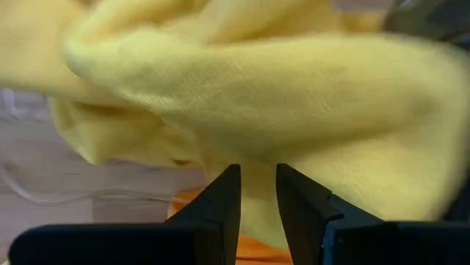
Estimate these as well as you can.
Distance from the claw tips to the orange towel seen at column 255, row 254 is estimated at 160 millimeters.
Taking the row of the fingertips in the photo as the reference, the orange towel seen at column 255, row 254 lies below it.
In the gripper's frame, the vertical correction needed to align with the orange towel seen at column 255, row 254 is 138 millimeters down.
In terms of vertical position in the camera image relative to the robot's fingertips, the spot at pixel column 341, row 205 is further down.
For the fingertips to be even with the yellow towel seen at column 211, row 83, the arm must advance 13 millimeters.
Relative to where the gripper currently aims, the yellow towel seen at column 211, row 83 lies 23 millimeters left and 39 millimeters up.
